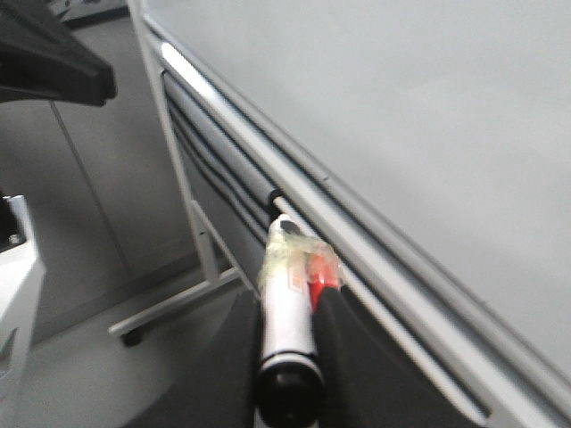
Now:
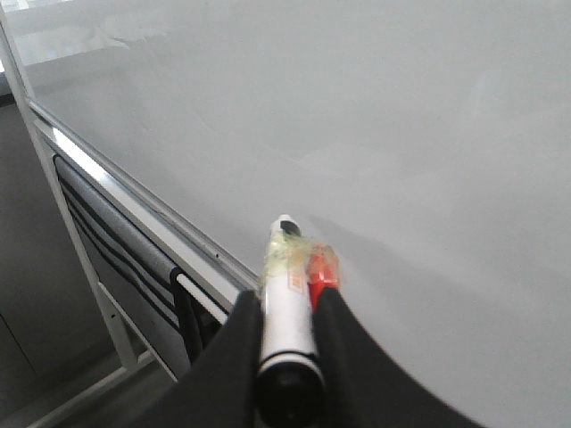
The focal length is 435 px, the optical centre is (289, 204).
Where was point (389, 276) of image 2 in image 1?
[543, 213]
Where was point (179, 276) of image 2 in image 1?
[277, 199]
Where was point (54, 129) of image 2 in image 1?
[165, 43]
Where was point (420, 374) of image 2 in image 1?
[554, 325]
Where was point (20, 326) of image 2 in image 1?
[122, 231]
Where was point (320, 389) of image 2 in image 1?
on the gripper
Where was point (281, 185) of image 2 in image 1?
[420, 103]
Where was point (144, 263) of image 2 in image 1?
[243, 183]
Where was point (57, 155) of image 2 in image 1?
[165, 71]
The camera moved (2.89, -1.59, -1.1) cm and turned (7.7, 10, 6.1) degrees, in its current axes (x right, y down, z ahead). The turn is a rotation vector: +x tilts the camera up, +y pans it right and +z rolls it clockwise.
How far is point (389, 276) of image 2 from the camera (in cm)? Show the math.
Same point in image 1: (543, 213)
Lens distortion: small
With the camera's turn undone = (543, 213) rotated by (-7.7, -10, -6.1) degrees = (454, 248)
Parallax in x = 454 - 389 = 65 px
Pixels from centre = 454 - 289 = 165 px
Depth = (focal length × move right - pixels from centre × move ahead) / parallax = (435 × 2.89 - 165 × (-1.1)) / 65 = (1257.15 - (-181.5)) / 65 = 1438.65 / 65 = 22.1 cm
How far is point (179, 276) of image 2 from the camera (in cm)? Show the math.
Same point in image 1: (277, 199)
Lens distortion: small
With the camera's turn undone = (277, 199) rotated by (-7.7, -10, -6.1) degrees = (202, 264)
Parallax in x = 202 - 179 = 23 px
Pixels from centre = 202 - 289 = -87 px
Depth = (focal length × move right - pixels from centre × move ahead) / parallax = (435 × 2.89 - (-87) × (-1.1)) / 23 = (1257.15 - 95.7) / 23 = 1161.45 / 23 = 50.5 cm
